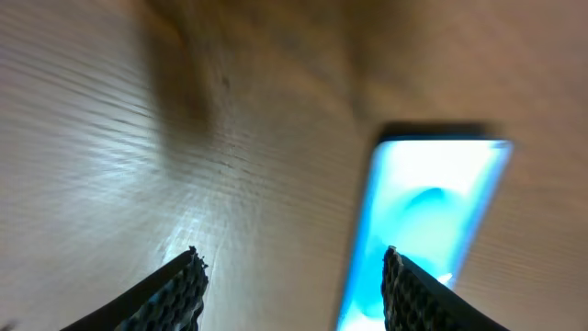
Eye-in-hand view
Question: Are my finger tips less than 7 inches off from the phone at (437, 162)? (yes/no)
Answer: yes

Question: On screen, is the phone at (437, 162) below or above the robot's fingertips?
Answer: above

